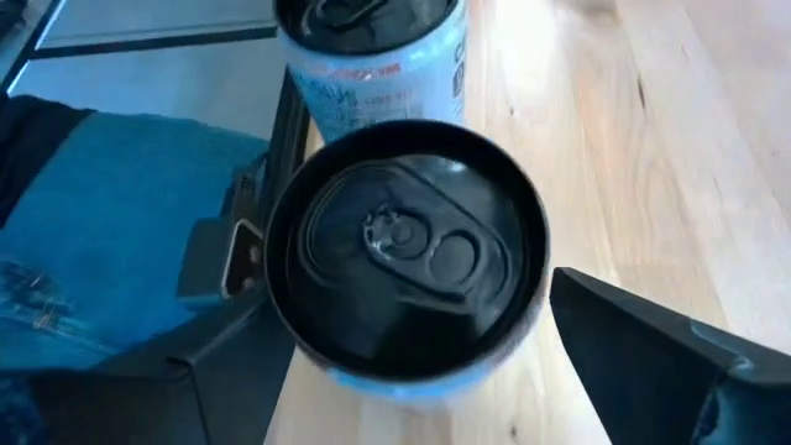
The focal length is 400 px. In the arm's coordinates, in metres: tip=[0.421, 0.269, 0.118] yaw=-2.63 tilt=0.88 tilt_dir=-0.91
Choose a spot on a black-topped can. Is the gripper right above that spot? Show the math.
Black-topped can: at (408, 258)
Going straight down, the gripper lands at: (434, 291)
Offset right in the image ≈ -0.004 m
Offset up in the image ≈ 0.000 m
Image right, in the arm's axes = (cos(yaw), sin(yaw)) = (cos(-2.63), sin(-2.63)) = (-0.872, -0.490)
Image up, in the arm's axes = (-sin(yaw), cos(yaw)) = (0.490, -0.872)
Move = offset right · image right + offset up · image up = -0.004 · (-0.872, -0.490) + 0.000 · (0.490, -0.872) = (0.003, 0.002) m
Target = tip + move = (0.421, 0.269) + (0.003, 0.002) = (0.424, 0.271) m
Length of the move = √(0.003² + 0.002²) = 0.004 m
Lined up (within 0.02 m)? 0.004 < 0.02, so yes
